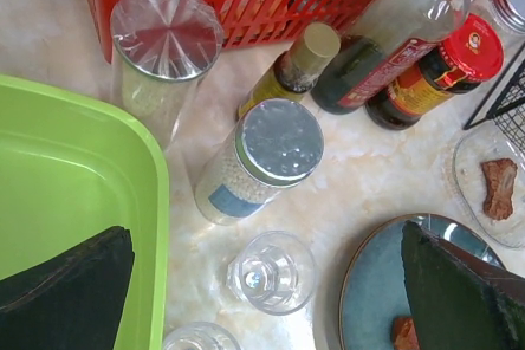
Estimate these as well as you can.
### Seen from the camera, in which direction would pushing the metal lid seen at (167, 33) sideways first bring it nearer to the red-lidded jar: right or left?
right

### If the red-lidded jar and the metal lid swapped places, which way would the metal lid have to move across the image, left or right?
right

